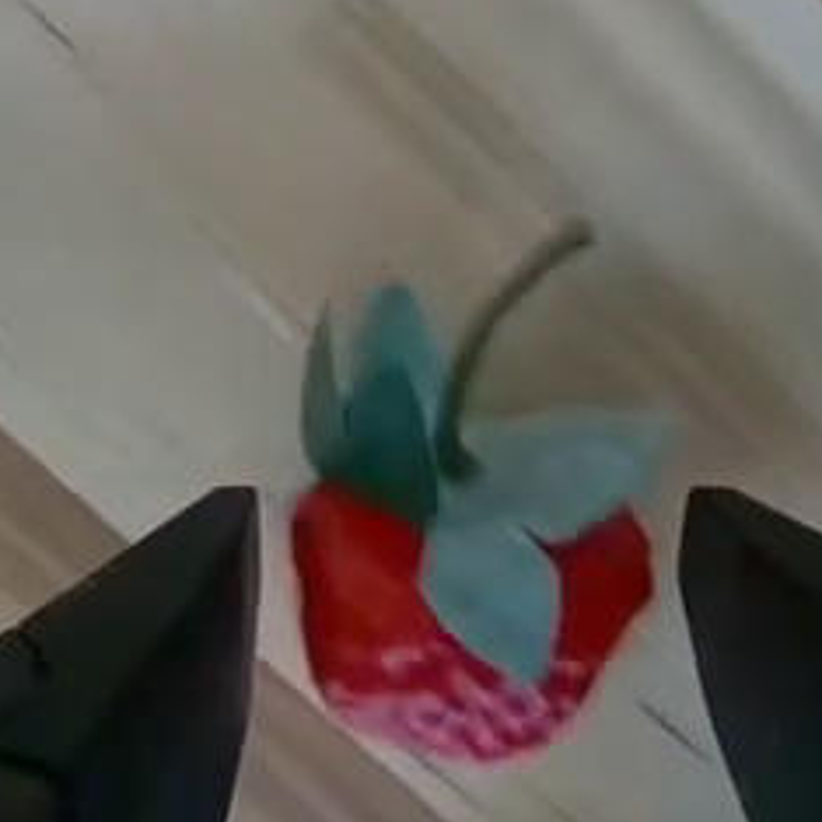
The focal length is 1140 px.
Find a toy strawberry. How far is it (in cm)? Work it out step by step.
Position in the image: (470, 550)
Edges: (319, 479), (626, 500)
Size in the image = √((626 - 319)² + (500 - 479)²) = 308 px
Actual size ≈ 3.0 cm
Distance = focal length · actual size / size in the image = 1140 · 3.0 / 308 = 11.1 cm
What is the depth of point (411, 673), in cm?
10.1
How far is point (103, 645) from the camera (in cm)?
7.2
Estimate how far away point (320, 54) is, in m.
0.111
